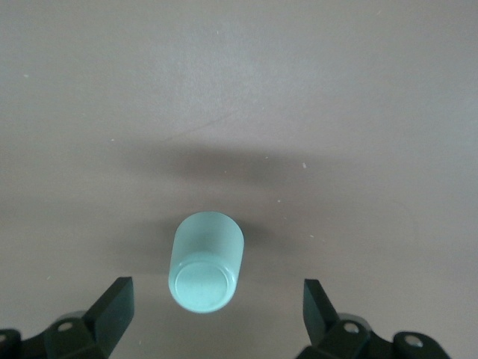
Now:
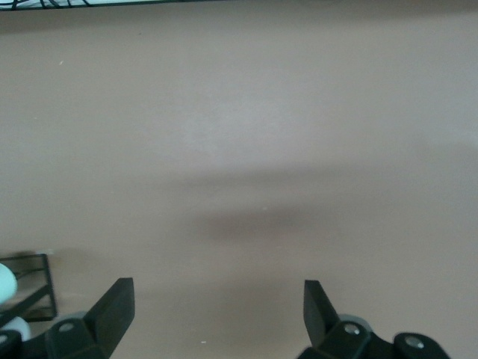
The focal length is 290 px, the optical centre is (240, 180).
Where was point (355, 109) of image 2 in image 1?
out of view
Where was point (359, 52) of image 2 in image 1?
out of view
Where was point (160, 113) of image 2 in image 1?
out of view
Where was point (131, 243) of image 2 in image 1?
[51, 180]
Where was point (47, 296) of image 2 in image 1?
out of view
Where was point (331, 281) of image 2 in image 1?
[380, 307]
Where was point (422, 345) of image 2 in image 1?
on the gripper
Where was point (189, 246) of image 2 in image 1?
[156, 206]
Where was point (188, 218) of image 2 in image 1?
[163, 154]
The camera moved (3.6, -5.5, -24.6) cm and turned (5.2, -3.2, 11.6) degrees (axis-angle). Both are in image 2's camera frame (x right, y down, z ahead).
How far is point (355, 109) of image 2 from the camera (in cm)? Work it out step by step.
In image 1: out of view, so can't triangulate
Depth ≈ 52.3 cm
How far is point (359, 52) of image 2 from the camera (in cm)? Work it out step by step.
In image 1: out of view, so can't triangulate
Depth ≈ 51.1 cm
